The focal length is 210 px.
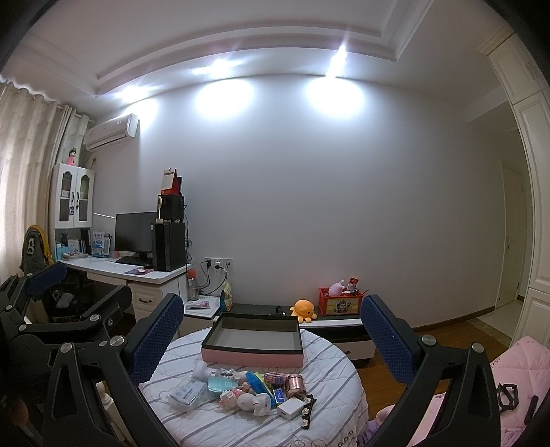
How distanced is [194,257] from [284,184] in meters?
0.985

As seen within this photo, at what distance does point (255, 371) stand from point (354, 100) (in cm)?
214.9

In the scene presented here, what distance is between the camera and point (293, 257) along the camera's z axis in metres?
1.703

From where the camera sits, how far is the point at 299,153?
166.4cm

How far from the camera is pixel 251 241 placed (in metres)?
1.718

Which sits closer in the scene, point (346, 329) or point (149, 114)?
point (346, 329)

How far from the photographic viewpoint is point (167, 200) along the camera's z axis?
146.3 centimetres

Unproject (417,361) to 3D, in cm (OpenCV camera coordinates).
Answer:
(6.1, 5.2, 6.0)

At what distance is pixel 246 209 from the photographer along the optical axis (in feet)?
5.609

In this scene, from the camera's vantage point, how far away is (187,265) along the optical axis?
65.10 inches

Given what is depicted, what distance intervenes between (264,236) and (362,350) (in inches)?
47.08

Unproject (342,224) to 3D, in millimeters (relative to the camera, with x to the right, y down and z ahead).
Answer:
(587, -96, 1668)

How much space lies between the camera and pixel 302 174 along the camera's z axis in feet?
5.481

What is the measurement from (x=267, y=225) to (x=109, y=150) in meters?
2.068

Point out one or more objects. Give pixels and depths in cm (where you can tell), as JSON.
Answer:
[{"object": "round table", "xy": [330, 430]}, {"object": "pink box", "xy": [253, 339], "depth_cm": 64.4}]

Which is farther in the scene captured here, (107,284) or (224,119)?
(107,284)

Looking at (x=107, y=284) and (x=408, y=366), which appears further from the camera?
(x=107, y=284)

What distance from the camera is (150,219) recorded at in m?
1.603
